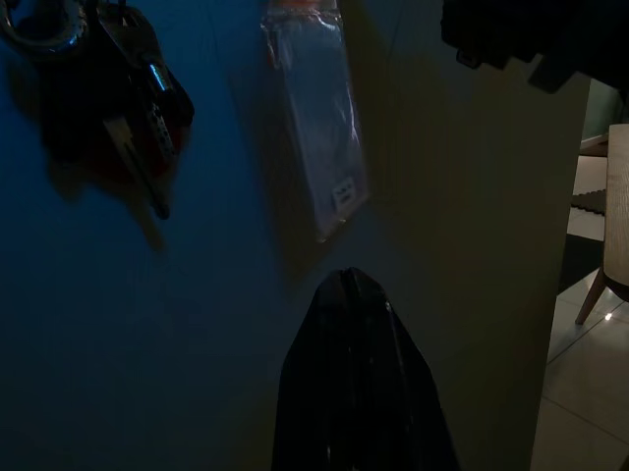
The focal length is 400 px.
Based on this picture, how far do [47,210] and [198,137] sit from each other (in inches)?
2.42

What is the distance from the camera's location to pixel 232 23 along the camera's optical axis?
163 millimetres

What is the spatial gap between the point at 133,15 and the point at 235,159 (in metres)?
0.066

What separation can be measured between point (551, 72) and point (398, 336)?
4.44 inches

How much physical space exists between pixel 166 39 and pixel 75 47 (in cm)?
4.3

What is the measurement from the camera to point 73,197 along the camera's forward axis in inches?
5.49

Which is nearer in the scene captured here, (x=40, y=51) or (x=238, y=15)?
(x=40, y=51)

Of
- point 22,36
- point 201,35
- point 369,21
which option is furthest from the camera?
point 369,21

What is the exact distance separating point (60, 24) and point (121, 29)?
0.058 feet

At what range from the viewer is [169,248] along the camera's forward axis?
6.52 inches

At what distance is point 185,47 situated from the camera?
0.153 metres

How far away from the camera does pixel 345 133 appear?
0.210m

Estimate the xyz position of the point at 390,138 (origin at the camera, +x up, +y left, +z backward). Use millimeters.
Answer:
(59, -45, -232)

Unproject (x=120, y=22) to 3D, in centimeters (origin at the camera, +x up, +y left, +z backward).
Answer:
(7.0, 6.3, -12.6)

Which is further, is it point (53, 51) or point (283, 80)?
point (283, 80)

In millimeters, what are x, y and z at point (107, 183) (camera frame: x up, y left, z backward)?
(20, 77, -145)

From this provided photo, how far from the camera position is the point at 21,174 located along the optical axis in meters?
0.129

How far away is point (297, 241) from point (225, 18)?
0.108 meters

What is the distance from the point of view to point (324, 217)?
214 mm

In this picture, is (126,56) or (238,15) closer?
(126,56)

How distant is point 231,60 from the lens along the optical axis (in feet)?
0.546

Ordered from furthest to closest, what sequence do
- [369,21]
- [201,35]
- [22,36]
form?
[369,21], [201,35], [22,36]

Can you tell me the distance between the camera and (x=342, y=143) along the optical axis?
21.0 cm
